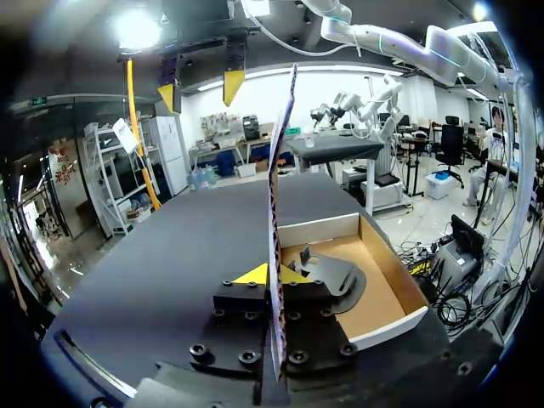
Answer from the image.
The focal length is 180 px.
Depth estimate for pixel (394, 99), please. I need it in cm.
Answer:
111.9 centimetres
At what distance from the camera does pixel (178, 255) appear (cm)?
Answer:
30.8 centimetres
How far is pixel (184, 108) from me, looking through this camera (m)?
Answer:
4.195 metres
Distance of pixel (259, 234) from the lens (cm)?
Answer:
34.2 centimetres
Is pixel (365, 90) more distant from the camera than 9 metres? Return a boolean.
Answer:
false
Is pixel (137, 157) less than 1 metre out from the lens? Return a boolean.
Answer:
false
